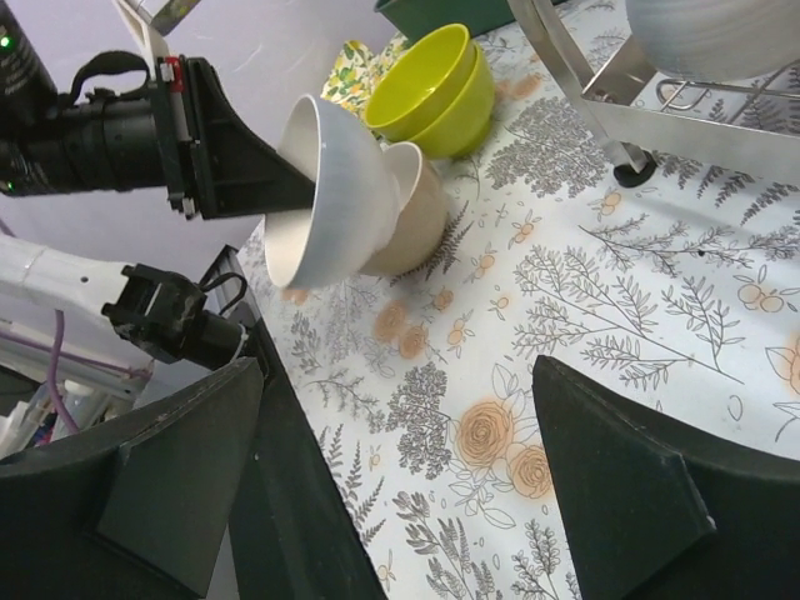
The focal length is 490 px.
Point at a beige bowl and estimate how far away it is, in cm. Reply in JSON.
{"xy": [415, 240], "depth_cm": 37.4}
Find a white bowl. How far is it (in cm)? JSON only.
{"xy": [320, 244], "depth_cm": 28.0}
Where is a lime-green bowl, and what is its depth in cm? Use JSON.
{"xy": [443, 53], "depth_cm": 43.6}
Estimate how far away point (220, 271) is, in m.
0.816
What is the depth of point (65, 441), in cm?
8.5
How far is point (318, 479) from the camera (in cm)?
37.7
